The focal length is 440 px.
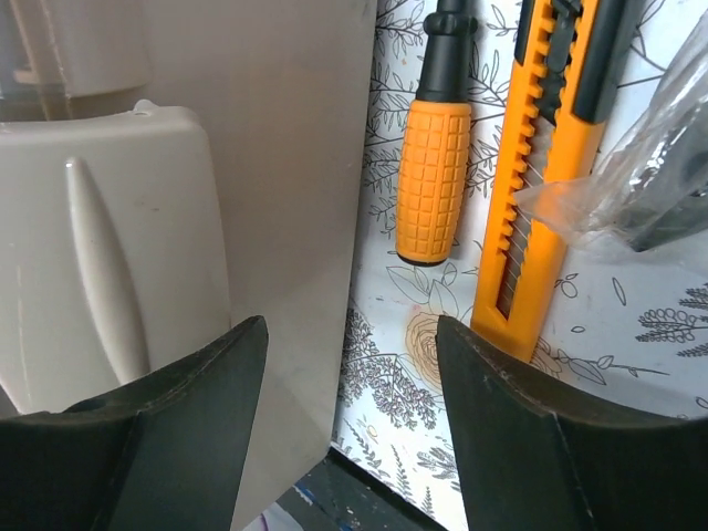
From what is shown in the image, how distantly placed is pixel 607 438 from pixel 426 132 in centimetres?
10.6

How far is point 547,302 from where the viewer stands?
0.446 ft

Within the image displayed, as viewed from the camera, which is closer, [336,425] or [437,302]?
[437,302]

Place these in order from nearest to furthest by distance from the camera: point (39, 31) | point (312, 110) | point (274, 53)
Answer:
point (39, 31) < point (274, 53) < point (312, 110)

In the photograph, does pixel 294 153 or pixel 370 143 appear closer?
pixel 294 153

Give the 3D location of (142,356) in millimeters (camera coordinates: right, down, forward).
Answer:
(-56, 23, 115)

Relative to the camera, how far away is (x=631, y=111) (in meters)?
0.108

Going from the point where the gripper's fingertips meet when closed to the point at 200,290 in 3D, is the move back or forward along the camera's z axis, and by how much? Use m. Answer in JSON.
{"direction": "back", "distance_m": 0.034}

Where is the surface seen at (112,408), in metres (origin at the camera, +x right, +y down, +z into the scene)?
(-0.040, 0.023, 0.070)

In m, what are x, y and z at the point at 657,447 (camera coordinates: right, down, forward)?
(0.032, 0.019, 0.045)

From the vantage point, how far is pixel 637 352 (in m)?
0.125

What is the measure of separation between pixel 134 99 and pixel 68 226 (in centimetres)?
3.3

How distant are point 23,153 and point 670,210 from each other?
0.131 metres

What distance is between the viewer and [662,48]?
0.325 feet

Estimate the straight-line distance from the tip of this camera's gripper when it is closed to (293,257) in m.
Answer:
0.040

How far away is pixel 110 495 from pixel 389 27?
0.525 ft

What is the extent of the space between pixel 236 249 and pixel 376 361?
0.112 metres

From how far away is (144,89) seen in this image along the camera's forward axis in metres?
0.101

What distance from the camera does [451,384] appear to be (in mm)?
128

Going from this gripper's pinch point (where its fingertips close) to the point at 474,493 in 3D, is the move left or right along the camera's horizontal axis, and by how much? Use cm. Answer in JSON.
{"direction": "right", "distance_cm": 3.1}

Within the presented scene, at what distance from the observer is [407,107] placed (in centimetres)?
16.1

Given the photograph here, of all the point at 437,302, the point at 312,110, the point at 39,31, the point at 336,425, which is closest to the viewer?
the point at 39,31

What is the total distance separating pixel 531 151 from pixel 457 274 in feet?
0.191

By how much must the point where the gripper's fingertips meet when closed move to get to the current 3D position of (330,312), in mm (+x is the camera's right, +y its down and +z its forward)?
(-10, 1, 62)

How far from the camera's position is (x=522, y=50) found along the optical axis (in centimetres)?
10.9

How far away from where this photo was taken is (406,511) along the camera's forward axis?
0.263 m
